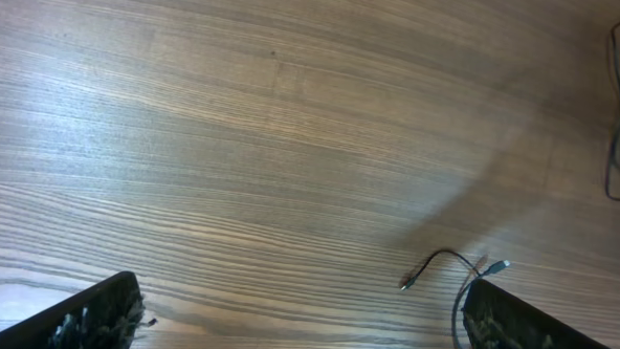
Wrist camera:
Depth comparison of point [197, 283] and point [415, 2]: the farther is point [415, 2].
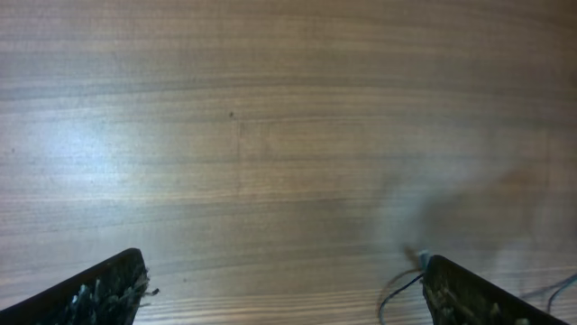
Depth comparison of point [523, 90] and point [77, 136]: the farther is point [523, 90].
